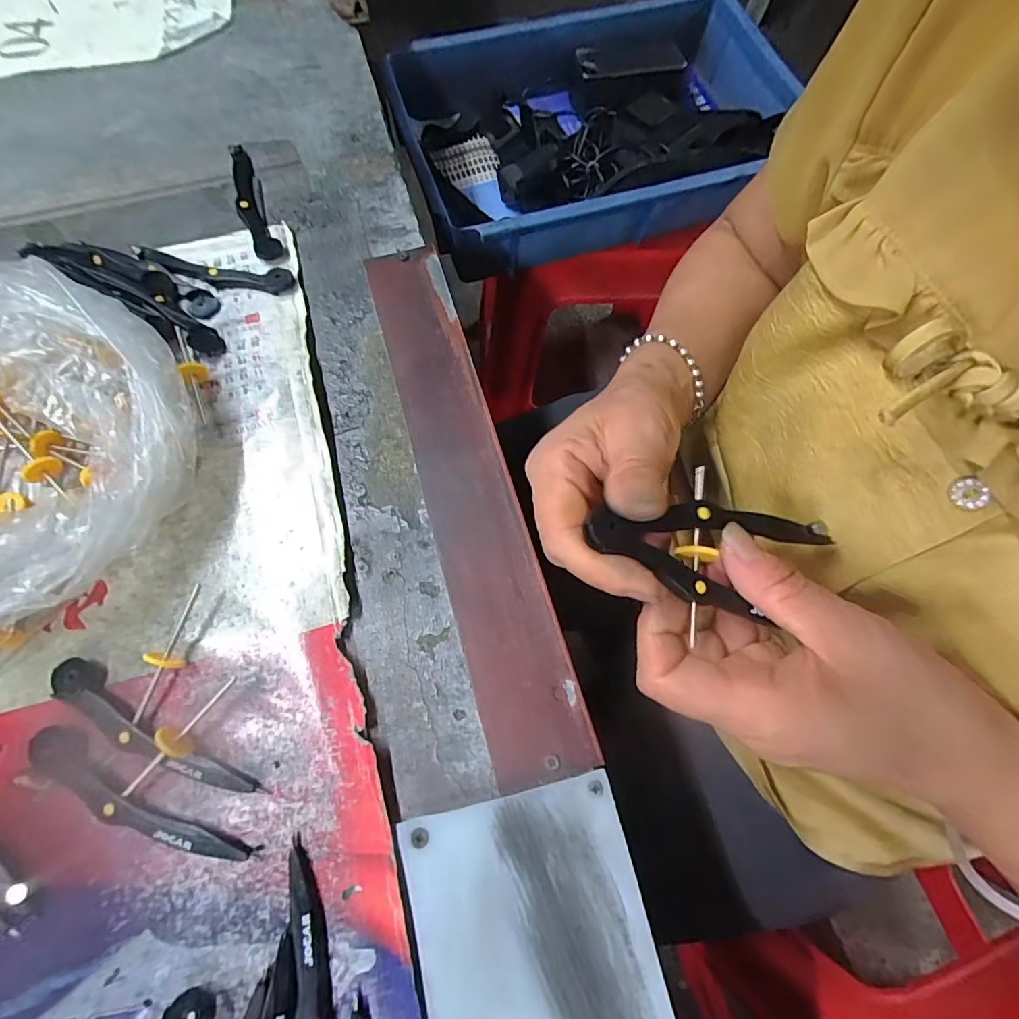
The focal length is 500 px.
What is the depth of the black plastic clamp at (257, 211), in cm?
34.3
